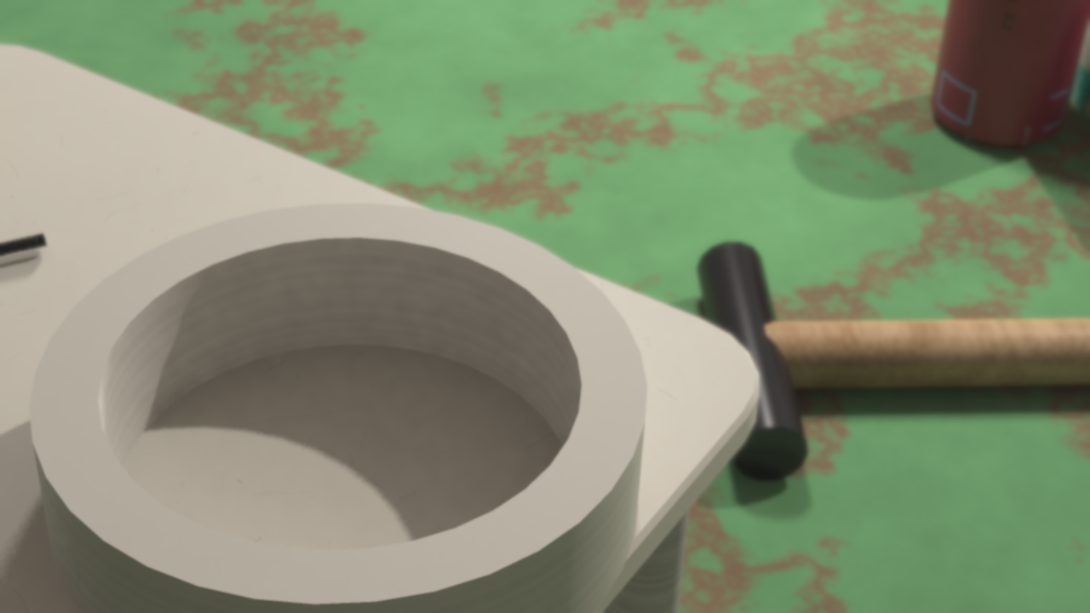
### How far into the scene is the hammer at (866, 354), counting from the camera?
723 mm

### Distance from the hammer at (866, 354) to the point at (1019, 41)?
193 mm

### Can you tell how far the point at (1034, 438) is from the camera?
721 mm

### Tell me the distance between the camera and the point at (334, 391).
342 mm

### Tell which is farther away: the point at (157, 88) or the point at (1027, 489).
the point at (157, 88)

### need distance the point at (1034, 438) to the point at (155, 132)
420 mm

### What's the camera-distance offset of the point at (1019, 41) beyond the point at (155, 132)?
430 mm

